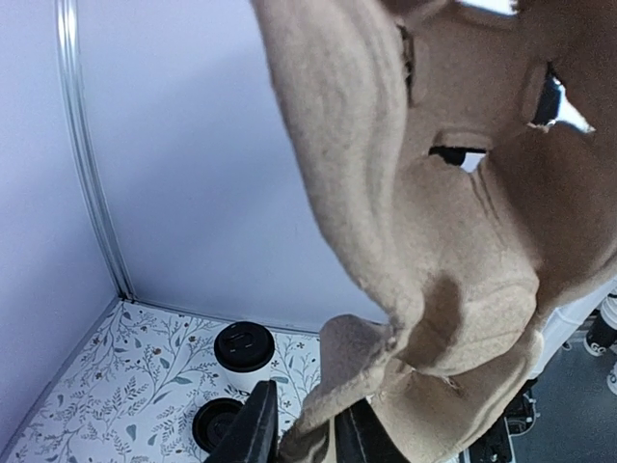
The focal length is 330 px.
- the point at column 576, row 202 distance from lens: 65 millimeters
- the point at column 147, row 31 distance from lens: 424 millimeters
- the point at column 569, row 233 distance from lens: 68 millimeters
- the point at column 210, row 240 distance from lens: 599 millimeters
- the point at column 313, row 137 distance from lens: 41 millimeters
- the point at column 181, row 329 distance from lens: 604 millimeters
